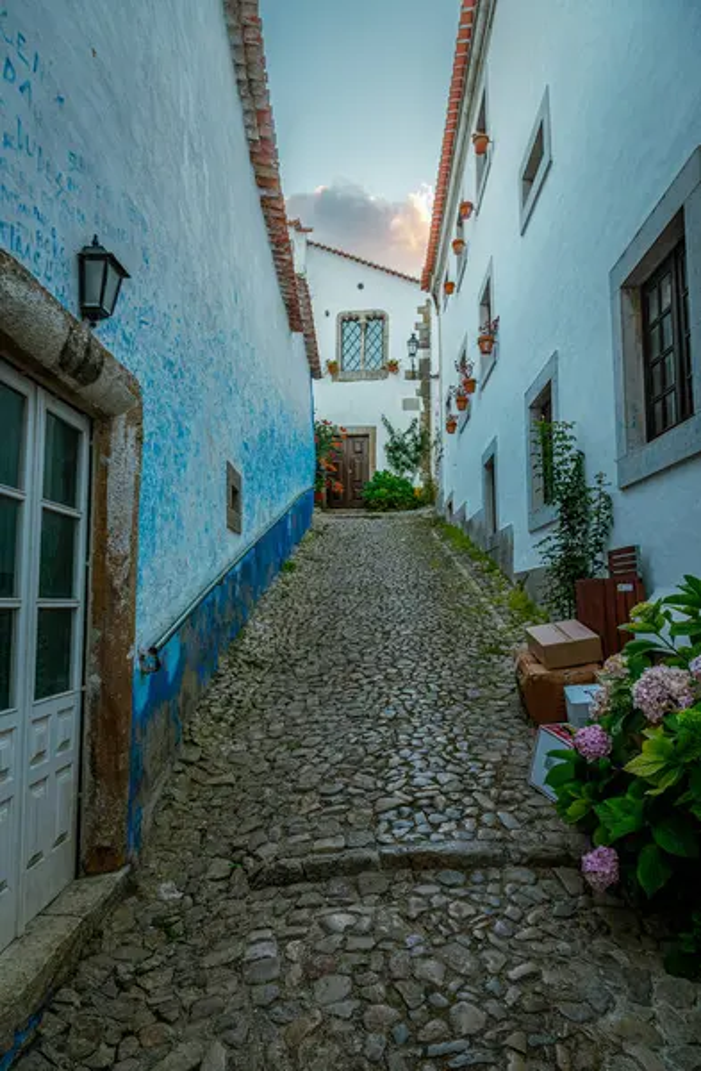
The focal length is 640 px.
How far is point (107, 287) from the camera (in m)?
2.559
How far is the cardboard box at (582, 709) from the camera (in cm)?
344.1
